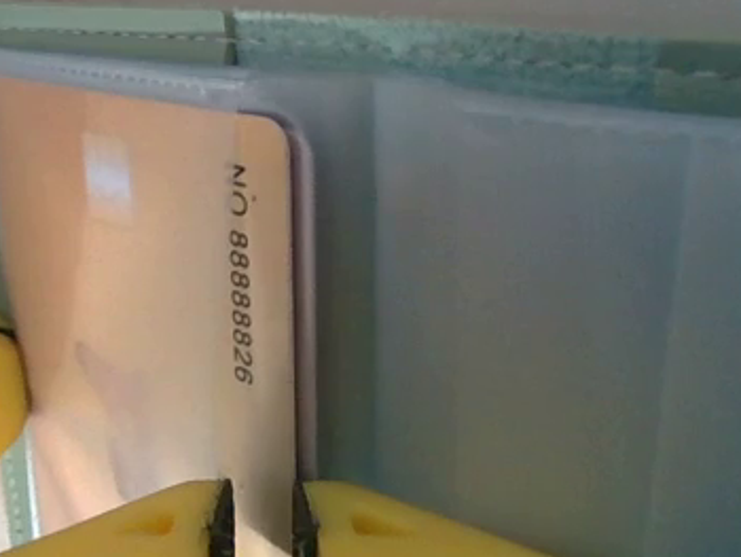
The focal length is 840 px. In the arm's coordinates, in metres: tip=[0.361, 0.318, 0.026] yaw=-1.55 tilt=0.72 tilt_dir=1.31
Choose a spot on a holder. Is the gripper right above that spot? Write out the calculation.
Holder: pixel (600, 70)
Spot straight below the gripper: (272, 516)
Error right in the picture ≈ 0.029 m
Error up in the picture ≈ 0.051 m
Picture right, in the arm's axes = (cos(yaw), sin(yaw)) = (cos(-1.55), sin(-1.55)) = (0.021, -1.000)
Picture up, in the arm's axes = (-sin(yaw), cos(yaw)) = (1.000, 0.021)
Move = error right × picture right + error up × picture up = 0.029 × (0.021, -1.000) + 0.051 × (1.000, 0.021) = (0.052, -0.028) m
Target = tip + move = (0.361, 0.318) + (0.052, -0.028) = (0.413, 0.290) m
Length of the move = √(0.052² + (-0.028)²) = 0.059 m
Lined up (within 0.02 m)? 0.059 ≥ 0.02, so no
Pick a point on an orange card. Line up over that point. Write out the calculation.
Orange card: pixel (111, 306)
Spot straight below the gripper: (272, 516)
Error right in the picture ≈ -0.027 m
Error up in the picture ≈ 0.019 m
Picture right, in the arm's axes = (cos(yaw), sin(yaw)) = (cos(-1.55), sin(-1.55)) = (0.021, -1.000)
Picture up, in the arm's axes = (-sin(yaw), cos(yaw)) = (1.000, 0.021)
Move = error right × picture right + error up × picture up = -0.027 × (0.021, -1.000) + 0.019 × (1.000, 0.021) = (0.018, 0.027) m
Target = tip + move = (0.361, 0.318) + (0.018, 0.027) = (0.379, 0.345) m
Length of the move = √(0.018² + 0.027²) = 0.032 m
Lined up to begin with (within 0.02 m)? 0.032 ≥ 0.02, so no
